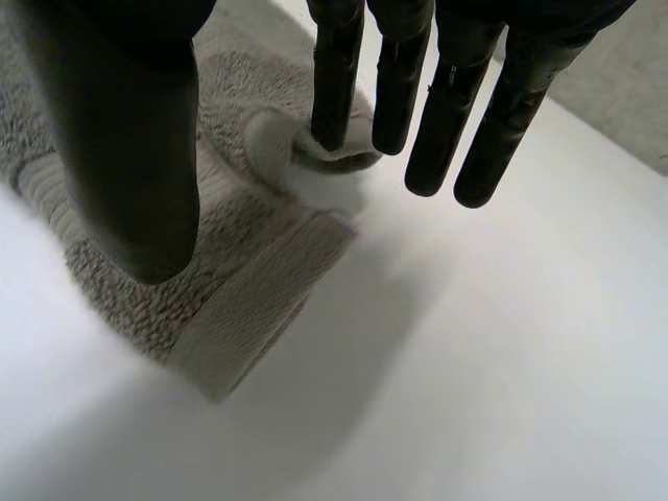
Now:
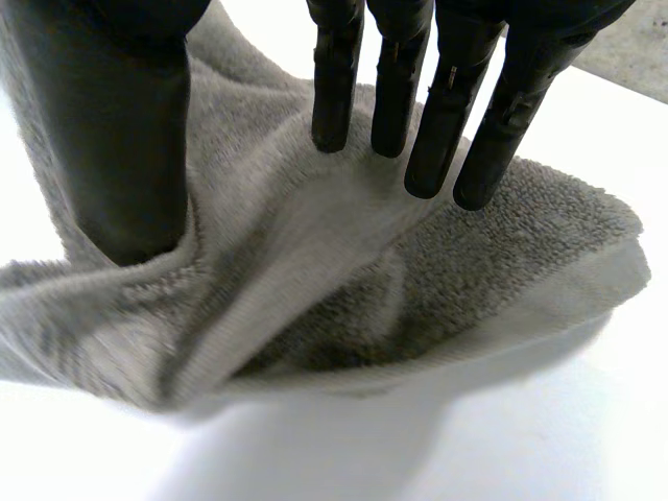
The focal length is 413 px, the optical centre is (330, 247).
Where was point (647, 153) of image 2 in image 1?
[540, 153]
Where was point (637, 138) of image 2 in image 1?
[535, 138]
